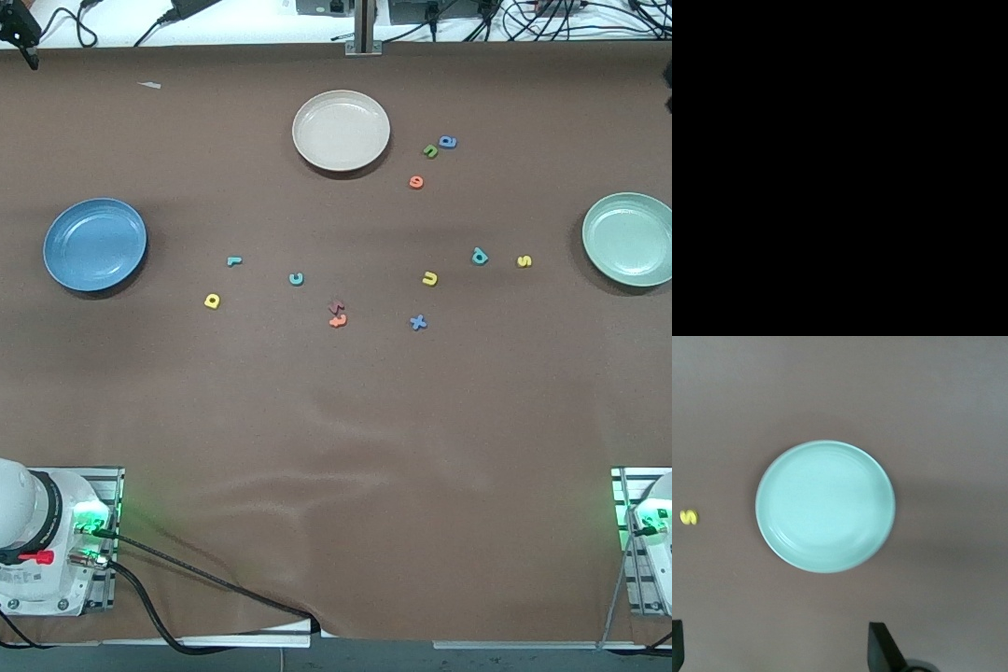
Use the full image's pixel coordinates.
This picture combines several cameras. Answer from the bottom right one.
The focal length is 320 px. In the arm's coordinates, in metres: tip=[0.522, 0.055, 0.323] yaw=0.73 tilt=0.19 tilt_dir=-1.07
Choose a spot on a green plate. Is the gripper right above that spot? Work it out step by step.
Green plate: at (825, 505)
Spot straight below the gripper: (798, 491)
Gap right in the image ≈ 0.040 m
Gap up in the image ≈ -0.021 m
Image right, in the arm's axes = (cos(yaw), sin(yaw)) = (cos(0.73), sin(0.73)) = (0.745, 0.667)
Image up, in the arm's axes = (-sin(yaw), cos(yaw)) = (-0.667, 0.745)
Move = gap right × image right + gap up × image up = 0.040 × (0.745, 0.667) + (-0.021) × (-0.667, 0.745) = (0.044, 0.011) m
Target = tip + move = (0.522, 0.055) + (0.044, 0.011) = (0.566, 0.066) m
Distance to move = √(0.044² + 0.011²) = 0.045 m
Lined up (within 0.02 m)? 0.045 ≥ 0.02, so no
